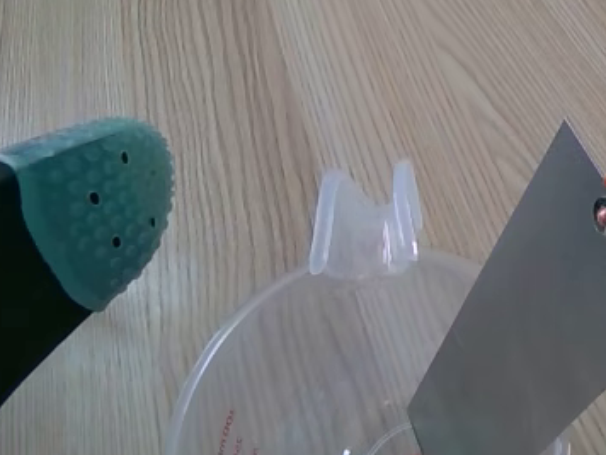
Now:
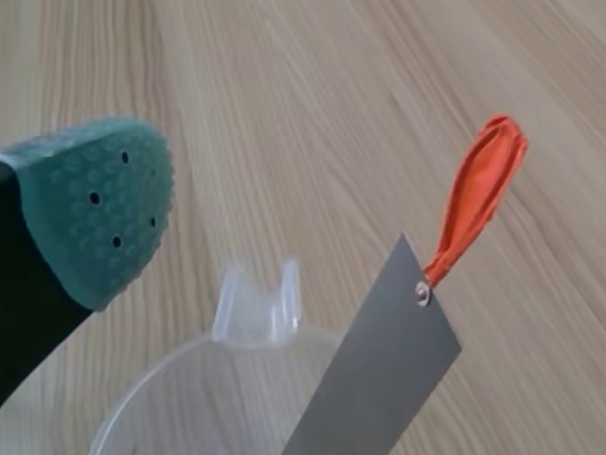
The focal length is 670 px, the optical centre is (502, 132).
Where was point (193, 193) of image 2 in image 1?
[288, 83]
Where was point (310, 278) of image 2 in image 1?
[430, 176]
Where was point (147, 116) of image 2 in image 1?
[231, 0]
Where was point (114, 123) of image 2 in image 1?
on the gripper
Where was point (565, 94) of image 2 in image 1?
out of view
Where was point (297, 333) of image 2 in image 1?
[418, 259]
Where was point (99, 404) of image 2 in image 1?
[208, 330]
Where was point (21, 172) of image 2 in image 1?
on the gripper
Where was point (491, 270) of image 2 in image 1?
out of view
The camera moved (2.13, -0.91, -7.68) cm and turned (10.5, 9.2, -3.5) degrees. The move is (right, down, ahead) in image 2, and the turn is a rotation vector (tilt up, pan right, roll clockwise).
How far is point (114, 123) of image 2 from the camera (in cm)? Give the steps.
Match in image 1: it moves with the camera, so can't triangulate
Estimated depth ≈ 9.9 cm
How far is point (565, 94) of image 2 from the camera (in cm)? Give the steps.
Match in image 1: out of view, so can't triangulate
Estimated depth ≈ 50.1 cm
